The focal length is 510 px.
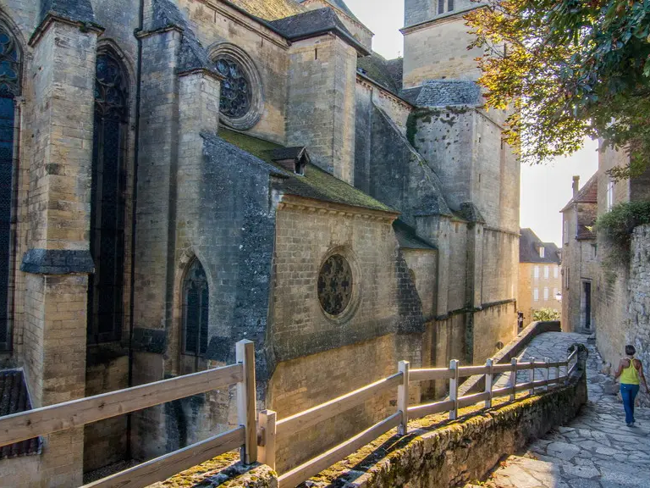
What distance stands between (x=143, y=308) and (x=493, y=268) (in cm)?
1539

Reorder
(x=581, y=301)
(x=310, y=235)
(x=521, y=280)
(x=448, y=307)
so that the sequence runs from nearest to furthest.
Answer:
(x=310, y=235), (x=448, y=307), (x=581, y=301), (x=521, y=280)

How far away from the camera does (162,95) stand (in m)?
11.0

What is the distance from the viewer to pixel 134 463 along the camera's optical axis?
10.9 metres

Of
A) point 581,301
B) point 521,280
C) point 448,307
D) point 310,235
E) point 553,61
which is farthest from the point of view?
point 521,280

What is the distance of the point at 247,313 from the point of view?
9.23 meters

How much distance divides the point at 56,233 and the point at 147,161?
2820 millimetres

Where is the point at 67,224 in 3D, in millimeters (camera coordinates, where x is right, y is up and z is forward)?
(-4456, 346, 9169)

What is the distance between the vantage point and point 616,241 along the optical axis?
11867 millimetres

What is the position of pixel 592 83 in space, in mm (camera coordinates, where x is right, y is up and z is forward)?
(3135, 1884, 5748)

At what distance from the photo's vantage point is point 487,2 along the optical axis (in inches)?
844

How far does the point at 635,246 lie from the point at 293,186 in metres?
7.81

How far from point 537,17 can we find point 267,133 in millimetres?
8536

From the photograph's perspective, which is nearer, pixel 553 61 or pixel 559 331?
pixel 553 61

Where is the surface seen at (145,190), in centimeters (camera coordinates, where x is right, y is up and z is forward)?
(-385, 116, 1123)

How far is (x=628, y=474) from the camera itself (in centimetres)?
537

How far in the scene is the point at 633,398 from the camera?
26.0ft

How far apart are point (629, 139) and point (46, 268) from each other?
410 inches

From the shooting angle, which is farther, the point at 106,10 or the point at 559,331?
the point at 559,331

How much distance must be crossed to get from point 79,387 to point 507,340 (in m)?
19.6

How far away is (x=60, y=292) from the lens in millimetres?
8942

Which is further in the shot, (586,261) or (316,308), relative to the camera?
(586,261)

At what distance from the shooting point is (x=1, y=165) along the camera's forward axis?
9924mm
